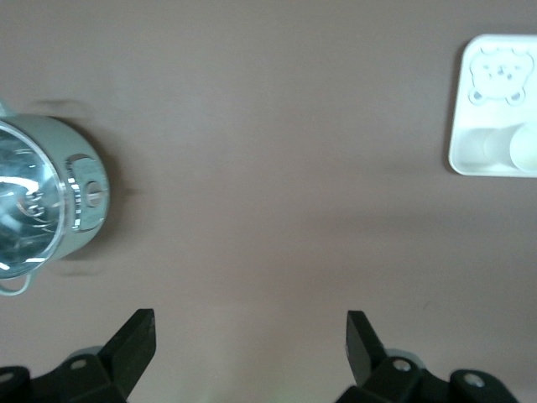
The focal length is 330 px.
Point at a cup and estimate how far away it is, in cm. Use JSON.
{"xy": [524, 147], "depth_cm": 49.3}
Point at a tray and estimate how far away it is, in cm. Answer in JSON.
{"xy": [463, 126], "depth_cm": 54.6}
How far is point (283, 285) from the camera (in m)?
0.621
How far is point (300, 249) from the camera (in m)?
0.605
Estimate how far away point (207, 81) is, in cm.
54.9
